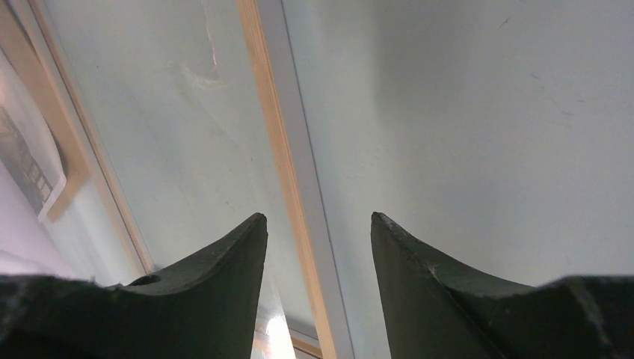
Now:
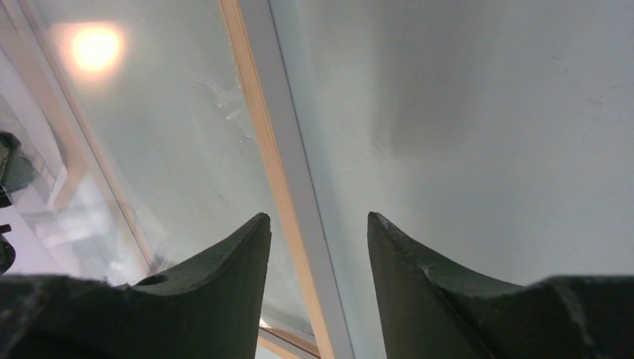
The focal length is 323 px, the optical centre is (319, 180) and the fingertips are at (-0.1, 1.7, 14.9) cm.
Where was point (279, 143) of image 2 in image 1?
[292, 149]
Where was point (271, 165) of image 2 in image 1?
[283, 170]
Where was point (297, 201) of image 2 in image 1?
[306, 205]
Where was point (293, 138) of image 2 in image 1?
[303, 145]
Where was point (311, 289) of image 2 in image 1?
[316, 288]
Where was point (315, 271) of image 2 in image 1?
[320, 271]
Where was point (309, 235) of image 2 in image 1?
[315, 238]
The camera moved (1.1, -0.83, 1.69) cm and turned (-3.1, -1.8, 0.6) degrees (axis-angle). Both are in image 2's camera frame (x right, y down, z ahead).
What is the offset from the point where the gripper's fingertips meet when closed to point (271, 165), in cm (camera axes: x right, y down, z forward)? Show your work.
Match in image 1: (283, 170)
Lens distortion: small
Corrected for the turn = (283, 170) rotated by (3.1, 1.8, -0.6) degrees = (293, 153)
Disparity in x = 293 − 271 = 22 px
Pixels from centre = 293 − 319 = -26 px
Depth = (focal length × move right − pixels from centre × move ahead) / disparity = (323 × 1.1 − (-26) × 1.69) / 22 = (355.3 − (-43.94)) / 22 = 399.24 / 22 = 18.1 cm
Right of the camera = (x − centre x) × depth / focal length = (271 − 319) × 18.1 / 323 = -2.7 cm
Down from the camera = (y − centre y) × depth / focal length = (165 − 180) × 18.1 / 323 = -0.8 cm
From the fingertips = (right, down, depth) − fingertips = (-2.7, -0.8, 18.1) − (-0.1, 1.7, 14.9) = (-2.6, -2.5, 3.2) cm
Between the fingers? no
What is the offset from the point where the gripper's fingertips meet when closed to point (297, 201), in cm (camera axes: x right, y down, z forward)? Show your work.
Match in image 1: (306, 205)
Lens distortion: small
Corrected for the turn = (306, 205) rotated by (3.1, 1.8, -0.6) degrees = (316, 188)
Disparity in x = 316 − 297 = 19 px
Pixels from centre = 316 − 319 = -3 px
Depth = (focal length × move right − pixels from centre × move ahead) / disparity = (323 × 1.1 − (-3) × 1.69) / 19 = (355.3 − (-5.07)) / 19 = 360.37 / 19 = 19.0 cm
Right of the camera = (x − centre x) × depth / focal length = (297 − 319) × 19.0 / 323 = -1.3 cm
Down from the camera = (y − centre y) × depth / focal length = (201 − 180) × 19.0 / 323 = 1.2 cm
From the fingertips = (right, down, depth) − fingertips = (-1.3, 1.2, 19.0) − (-0.1, 1.7, 14.9) = (-1.2, -0.5, 4.1) cm
Between the fingers? no
